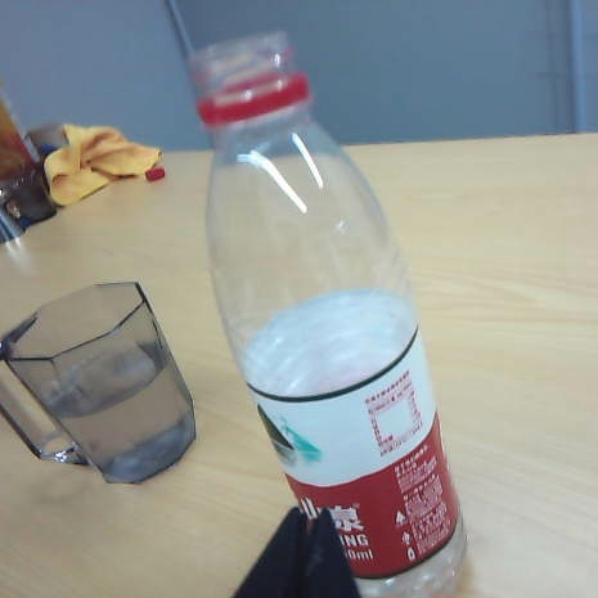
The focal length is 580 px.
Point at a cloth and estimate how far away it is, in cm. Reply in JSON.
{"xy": [97, 157], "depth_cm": 103.3}
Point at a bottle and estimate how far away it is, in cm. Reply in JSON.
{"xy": [336, 387], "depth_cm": 17.4}
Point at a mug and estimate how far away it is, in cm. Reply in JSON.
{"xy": [97, 387], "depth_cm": 31.2}
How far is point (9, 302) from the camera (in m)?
0.652
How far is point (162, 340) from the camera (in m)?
0.342
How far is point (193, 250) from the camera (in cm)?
66.9
